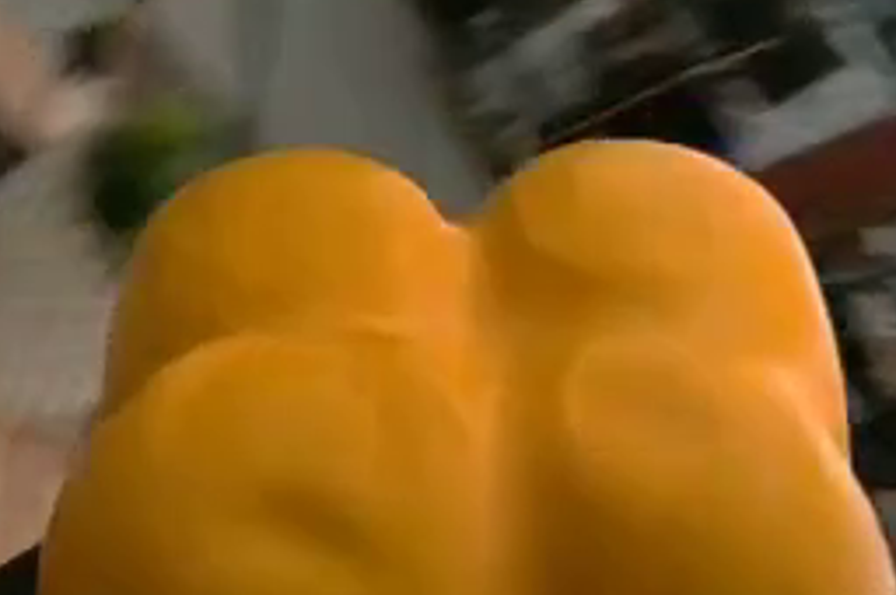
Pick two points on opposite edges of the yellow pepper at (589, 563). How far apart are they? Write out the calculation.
Actual size ≈ 5.5 cm
Endpoints: (47, 563), (887, 563)
Size in pixels = 887 − 47 = 840 px
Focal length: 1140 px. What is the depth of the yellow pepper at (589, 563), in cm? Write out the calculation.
Depth = focal length × actual size ÷ size in pixels = 1140 × 5.5 ÷ 840 = 7.5 cm
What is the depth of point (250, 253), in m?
0.09
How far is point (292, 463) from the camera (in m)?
0.07
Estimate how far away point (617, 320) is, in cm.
8.1
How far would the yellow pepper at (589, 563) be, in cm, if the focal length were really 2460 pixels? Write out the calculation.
Depth = focal length × actual size ÷ size in pixels = 2460 × 5.5 ÷ 840 = 16.1 cm
